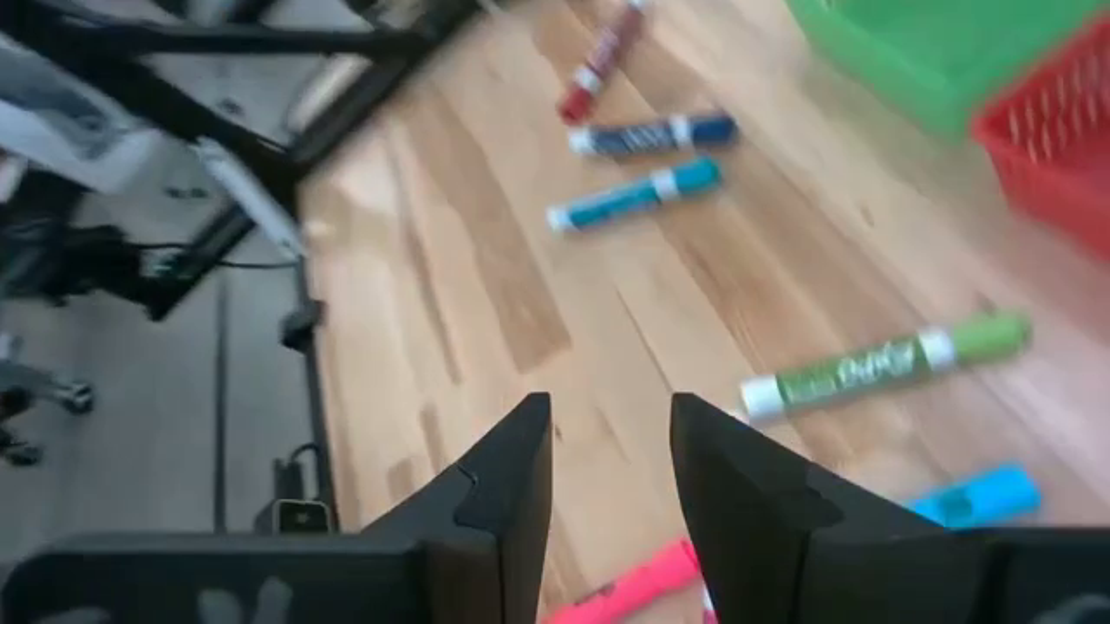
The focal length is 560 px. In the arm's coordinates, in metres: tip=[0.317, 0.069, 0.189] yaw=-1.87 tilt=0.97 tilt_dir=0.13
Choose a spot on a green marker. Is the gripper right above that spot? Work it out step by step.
Green marker: pixel (989, 337)
Spot straight below the gripper: (800, 525)
Error right in the picture ≈ 0.091 m
Error up in the picture ≈ 0.067 m
Picture right, in the arm's axes = (cos(yaw), sin(yaw)) = (cos(-1.87), sin(-1.87)) = (-0.295, -0.956)
Picture up, in the arm's axes = (-sin(yaw), cos(yaw)) = (0.956, -0.295)
Move = error right × picture right + error up × picture up = 0.091 × (-0.295, -0.956) + 0.067 × (0.956, -0.295) = (0.037, -0.107) m
Target = tip + move = (0.317, 0.069) + (0.037, -0.107) = (0.354, -0.038) m
Distance to move = √(0.037² + (-0.107)²) = 0.113 m
Lined up (within 0.02 m)? 0.113 ≥ 0.02, so no
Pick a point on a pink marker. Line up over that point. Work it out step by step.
Pink marker: pixel (668, 572)
Spot straight below the gripper: (800, 525)
Error right in the picture ≈ -0.061 m
Error up in the picture ≈ -0.018 m
Picture right, in the arm's axes = (cos(yaw), sin(yaw)) = (cos(-1.87), sin(-1.87)) = (-0.295, -0.956)
Picture up, in the arm's axes = (-sin(yaw), cos(yaw)) = (0.956, -0.295)
Move = error right × picture right + error up × picture up = -0.061 × (-0.295, -0.956) + (-0.018) × (0.956, -0.295) = (0.001, 0.064) m
Target = tip + move = (0.317, 0.069) + (0.001, 0.064) = (0.318, 0.133) m
Distance to move = √(0.001² + 0.064²) = 0.064 m
Lined up before moving (within 0.02 m)? 0.064 ≥ 0.02, so no
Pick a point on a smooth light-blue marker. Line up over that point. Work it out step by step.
Smooth light-blue marker: pixel (996, 494)
Spot straight below the gripper: (800, 525)
Error right in the picture ≈ 0.075 m
Error up in the picture ≈ 0.004 m
Picture right, in the arm's axes = (cos(yaw), sin(yaw)) = (cos(-1.87), sin(-1.87)) = (-0.295, -0.956)
Picture up, in the arm's axes = (-sin(yaw), cos(yaw)) = (0.956, -0.295)
Move = error right × picture right + error up × picture up = 0.075 × (-0.295, -0.956) + 0.004 × (0.956, -0.295) = (-0.018, -0.073) m
Target = tip + move = (0.317, 0.069) + (-0.018, -0.073) = (0.299, -0.004) m
Distance to move = √((-0.018)² + (-0.073)²) = 0.075 m
Lined up before moving (within 0.02 m)? 0.075 ≥ 0.02, so no
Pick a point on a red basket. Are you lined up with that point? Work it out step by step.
Red basket: pixel (1043, 127)
Spot straight below the gripper: (800, 525)
Error right in the picture ≈ 0.134 m
Error up in the picture ≈ 0.148 m
Picture right, in the arm's axes = (cos(yaw), sin(yaw)) = (cos(-1.87), sin(-1.87)) = (-0.295, -0.956)
Picture up, in the arm's axes = (-sin(yaw), cos(yaw)) = (0.956, -0.295)
Move = error right × picture right + error up × picture up = 0.134 × (-0.295, -0.956) + 0.148 × (0.956, -0.295) = (0.102, -0.172) m
Target = tip + move = (0.317, 0.069) + (0.102, -0.172) = (0.419, -0.103) m
Distance to move = √(0.102² + (-0.172)²) = 0.200 m
Lined up (within 0.02 m)? 0.200 ≥ 0.02, so no
